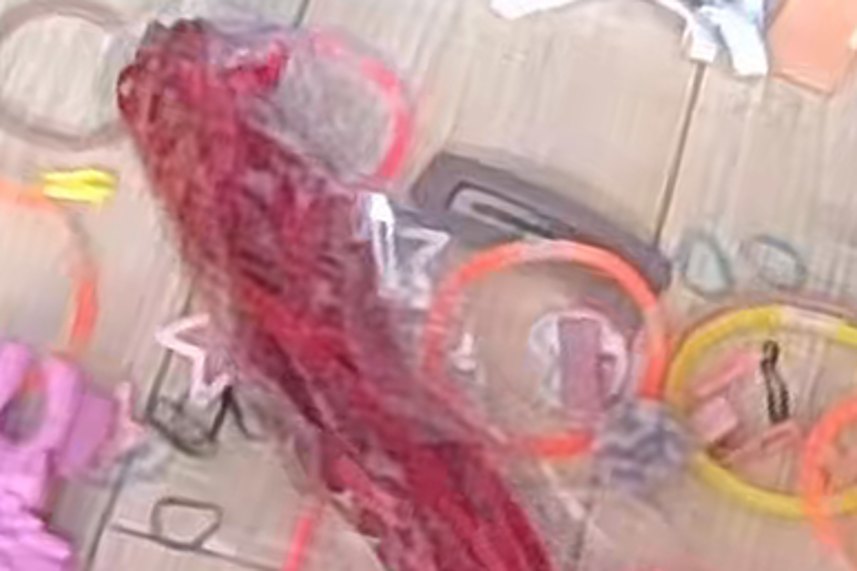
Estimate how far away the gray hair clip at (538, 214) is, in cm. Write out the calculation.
Endpoints: (406, 197), (669, 262)
Physical size: about 8.3 cm
Size in pixels = sqrt((669 - 406)^2 + (262 - 197)^2) = 271 px
Focal length: about 1740 px
Distance = focal length * physical size / size in pixels = 1740 * 8.3 / 271 = 53.3 cm
